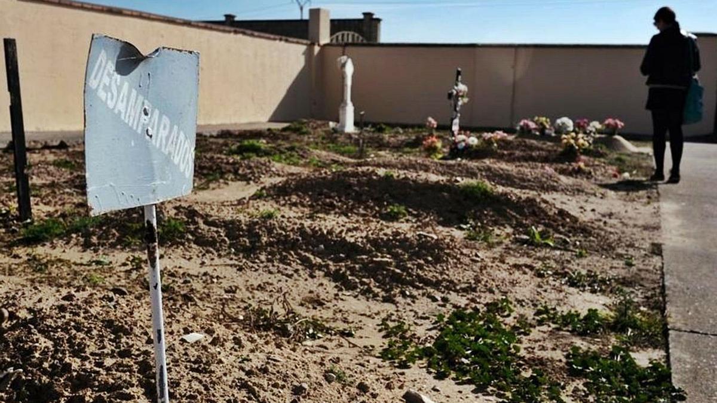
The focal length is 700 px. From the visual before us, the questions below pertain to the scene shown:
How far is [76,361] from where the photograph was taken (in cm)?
271

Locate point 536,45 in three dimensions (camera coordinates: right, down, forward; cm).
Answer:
(533, -467, 2109)

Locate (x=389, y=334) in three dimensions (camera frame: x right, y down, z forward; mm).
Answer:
(169, 732, 3867)

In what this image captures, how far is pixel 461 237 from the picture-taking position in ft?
20.0

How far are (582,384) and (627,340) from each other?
0.67 m

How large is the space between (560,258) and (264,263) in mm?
2357

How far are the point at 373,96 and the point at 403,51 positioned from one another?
5.66 feet

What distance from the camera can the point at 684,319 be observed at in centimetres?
411

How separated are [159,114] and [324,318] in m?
2.02

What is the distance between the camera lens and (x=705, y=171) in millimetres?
10703

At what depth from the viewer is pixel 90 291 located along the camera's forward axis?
11.8 ft

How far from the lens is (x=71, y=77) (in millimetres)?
13906

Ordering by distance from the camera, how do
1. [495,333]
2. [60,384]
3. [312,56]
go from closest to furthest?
[60,384], [495,333], [312,56]

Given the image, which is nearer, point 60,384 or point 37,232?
point 60,384

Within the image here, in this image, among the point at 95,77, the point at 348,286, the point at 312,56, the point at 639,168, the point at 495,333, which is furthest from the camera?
the point at 312,56

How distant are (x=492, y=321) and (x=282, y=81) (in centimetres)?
1831

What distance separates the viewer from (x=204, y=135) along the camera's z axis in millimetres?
14266

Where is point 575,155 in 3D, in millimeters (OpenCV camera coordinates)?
(3515, -747, 11422)

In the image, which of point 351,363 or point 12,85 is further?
point 12,85

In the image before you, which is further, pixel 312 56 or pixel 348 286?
pixel 312 56

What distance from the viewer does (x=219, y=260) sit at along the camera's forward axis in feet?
16.4

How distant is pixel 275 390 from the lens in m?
2.75

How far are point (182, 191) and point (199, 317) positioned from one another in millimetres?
1274
